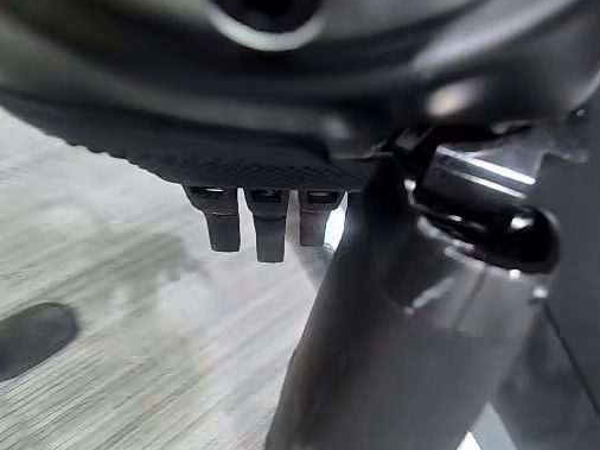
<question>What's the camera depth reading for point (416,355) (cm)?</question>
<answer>6.2</answer>
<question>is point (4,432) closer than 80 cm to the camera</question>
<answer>Yes.</answer>
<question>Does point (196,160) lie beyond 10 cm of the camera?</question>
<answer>No.</answer>
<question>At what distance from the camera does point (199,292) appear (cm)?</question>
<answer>59.5</answer>
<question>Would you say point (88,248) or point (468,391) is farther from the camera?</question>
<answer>point (88,248)</answer>
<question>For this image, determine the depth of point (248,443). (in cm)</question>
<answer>57.9</answer>
